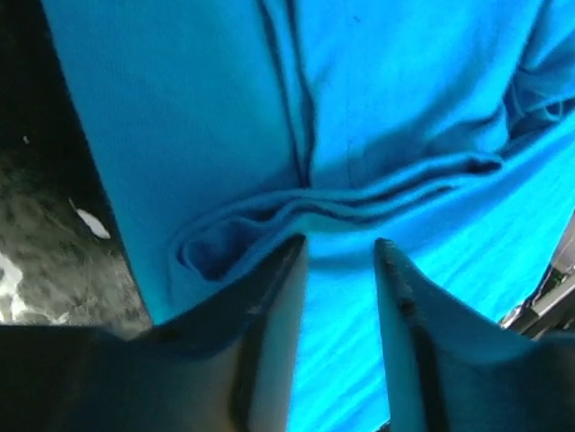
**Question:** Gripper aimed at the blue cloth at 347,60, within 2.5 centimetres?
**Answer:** no

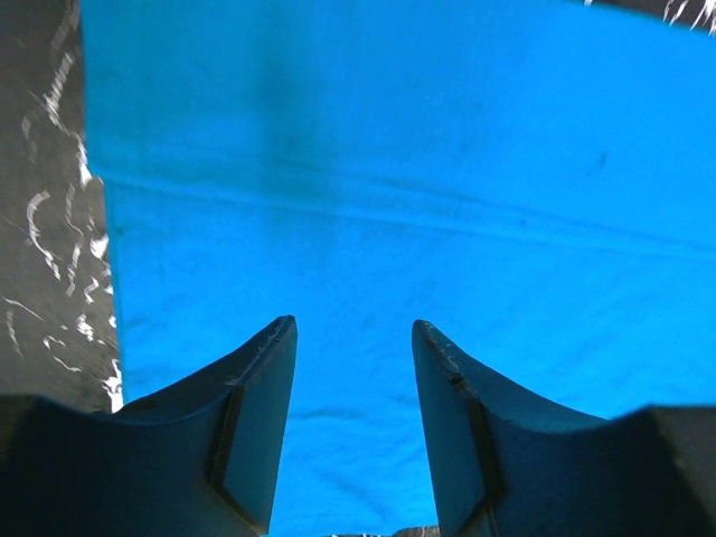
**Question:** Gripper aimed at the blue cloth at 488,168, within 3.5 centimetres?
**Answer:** no

